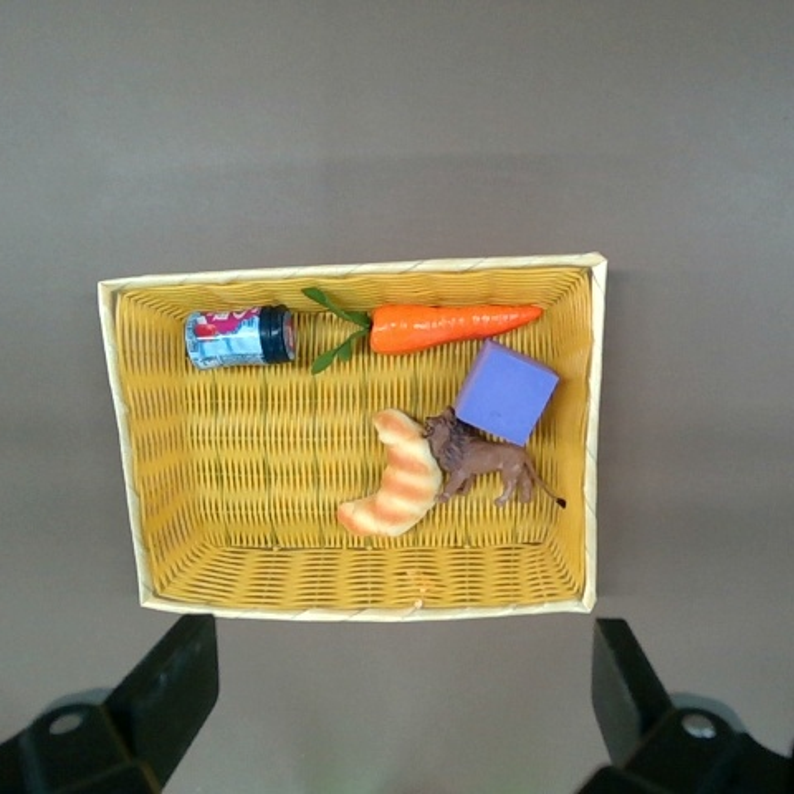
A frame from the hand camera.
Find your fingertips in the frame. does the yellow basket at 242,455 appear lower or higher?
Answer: Higher
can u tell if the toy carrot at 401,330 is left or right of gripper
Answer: Left
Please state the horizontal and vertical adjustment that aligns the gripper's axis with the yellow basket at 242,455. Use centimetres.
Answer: Left: 17.5 centimetres, then down: 3.8 centimetres
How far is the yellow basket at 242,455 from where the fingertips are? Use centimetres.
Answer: Around 44.8 centimetres
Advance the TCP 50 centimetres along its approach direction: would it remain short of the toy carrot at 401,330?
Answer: No
